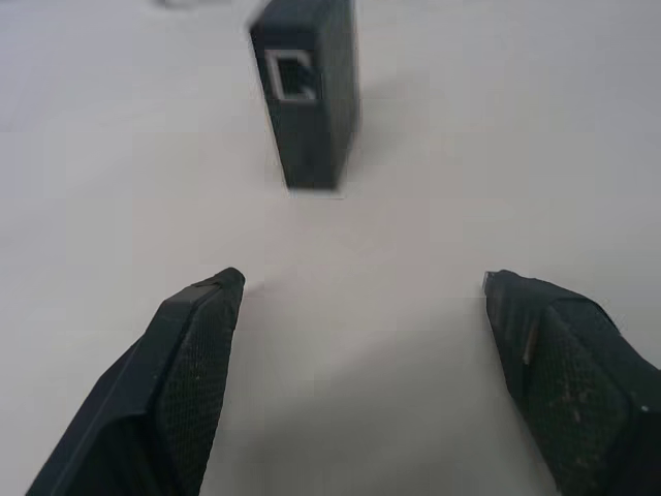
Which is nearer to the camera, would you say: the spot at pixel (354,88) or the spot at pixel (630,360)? The spot at pixel (630,360) is nearer.
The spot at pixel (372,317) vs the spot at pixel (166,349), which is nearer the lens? The spot at pixel (166,349) is closest.
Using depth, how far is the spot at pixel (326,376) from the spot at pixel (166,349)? Straight line: 3.9 cm.
